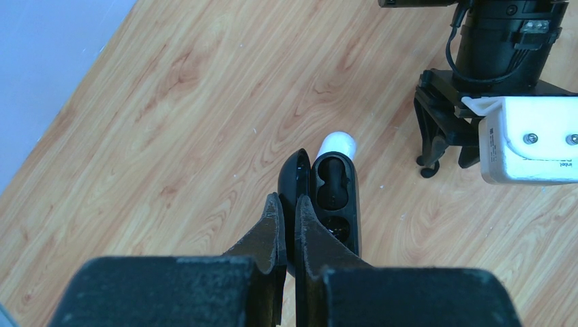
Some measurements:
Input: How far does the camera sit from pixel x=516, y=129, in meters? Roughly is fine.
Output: ~0.15 m
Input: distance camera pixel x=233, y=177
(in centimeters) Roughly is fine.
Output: ~39 cm
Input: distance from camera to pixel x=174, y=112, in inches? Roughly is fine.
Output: ~16 in
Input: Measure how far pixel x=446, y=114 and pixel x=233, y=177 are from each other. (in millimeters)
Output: ~258 mm
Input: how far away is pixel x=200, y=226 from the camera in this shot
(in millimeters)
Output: ~386 mm
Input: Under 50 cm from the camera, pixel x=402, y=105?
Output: yep
